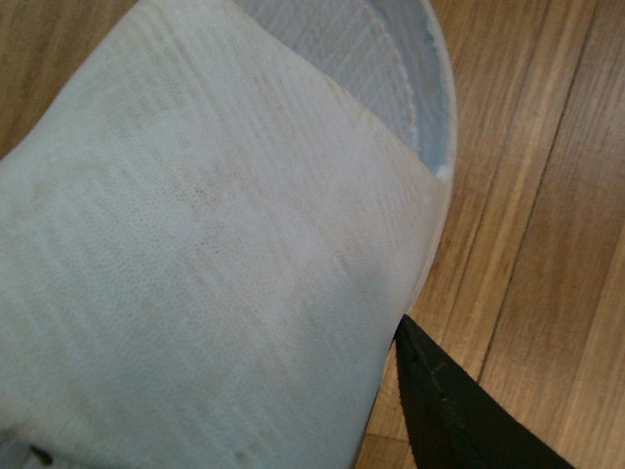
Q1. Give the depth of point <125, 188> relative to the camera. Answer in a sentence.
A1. The depth of point <125, 188> is 6.4 centimeters.

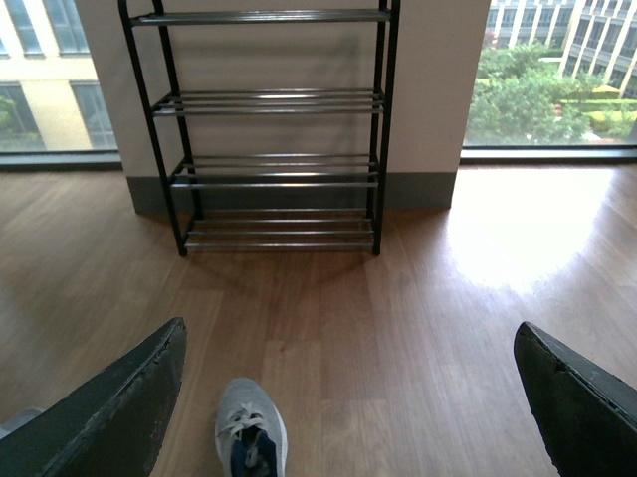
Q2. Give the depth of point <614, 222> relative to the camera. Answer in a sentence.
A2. The depth of point <614, 222> is 112.2 centimeters.

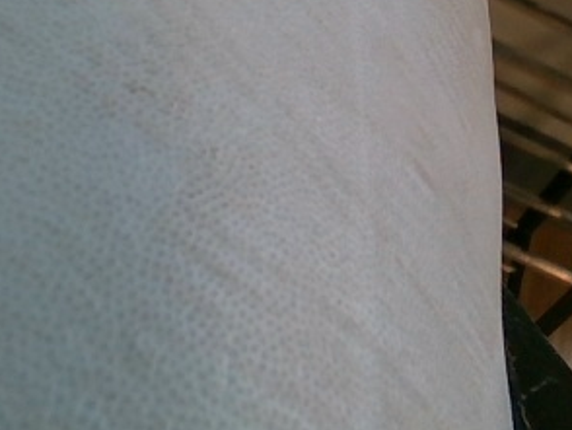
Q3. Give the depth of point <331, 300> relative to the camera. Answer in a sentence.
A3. The depth of point <331, 300> is 6.2 centimeters.

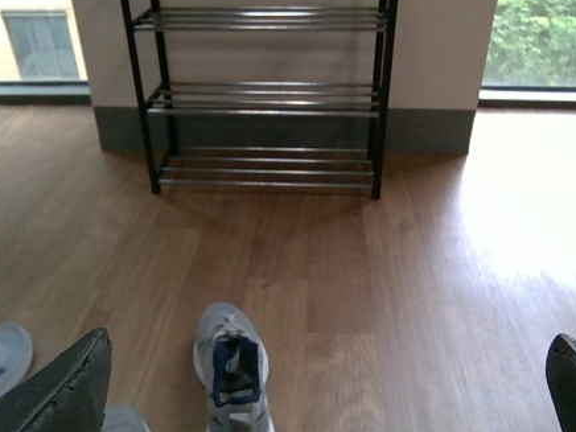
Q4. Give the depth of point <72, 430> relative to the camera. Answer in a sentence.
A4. The depth of point <72, 430> is 8.2 centimeters.

